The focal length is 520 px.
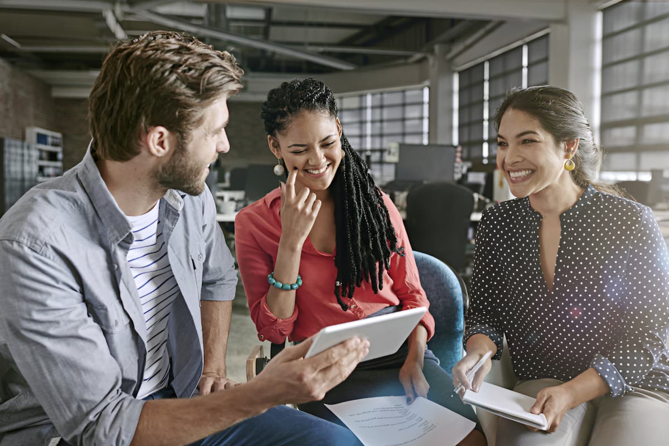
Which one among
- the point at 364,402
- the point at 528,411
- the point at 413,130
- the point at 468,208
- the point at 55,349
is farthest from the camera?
the point at 413,130

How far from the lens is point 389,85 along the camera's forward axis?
12594mm

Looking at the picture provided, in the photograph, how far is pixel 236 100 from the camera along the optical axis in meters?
15.1

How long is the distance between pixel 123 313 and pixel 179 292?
0.22 m

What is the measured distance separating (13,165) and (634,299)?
11.5 metres

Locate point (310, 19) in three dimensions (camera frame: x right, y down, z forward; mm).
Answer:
(-506, -4349, 11195)

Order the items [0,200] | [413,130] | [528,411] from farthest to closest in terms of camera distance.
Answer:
[413,130], [0,200], [528,411]

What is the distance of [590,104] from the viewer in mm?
7035

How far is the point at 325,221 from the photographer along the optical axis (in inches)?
61.7

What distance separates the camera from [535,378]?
1428mm

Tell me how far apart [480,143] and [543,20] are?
3.04 m

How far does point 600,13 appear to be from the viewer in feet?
22.9

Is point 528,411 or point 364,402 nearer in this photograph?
point 528,411

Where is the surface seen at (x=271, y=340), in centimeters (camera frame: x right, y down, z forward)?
(-18, 34, 150)

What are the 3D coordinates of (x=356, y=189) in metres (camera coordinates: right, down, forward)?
(0.07, -0.10, 1.59)

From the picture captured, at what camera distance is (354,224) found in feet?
5.04

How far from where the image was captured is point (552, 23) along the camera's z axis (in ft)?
23.6

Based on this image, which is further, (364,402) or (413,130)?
(413,130)

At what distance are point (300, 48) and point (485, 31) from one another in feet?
11.2

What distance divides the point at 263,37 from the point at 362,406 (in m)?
12.3

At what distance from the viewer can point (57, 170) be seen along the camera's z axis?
44.9 feet

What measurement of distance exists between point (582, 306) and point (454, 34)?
9.66 metres

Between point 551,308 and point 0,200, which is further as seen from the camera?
point 0,200
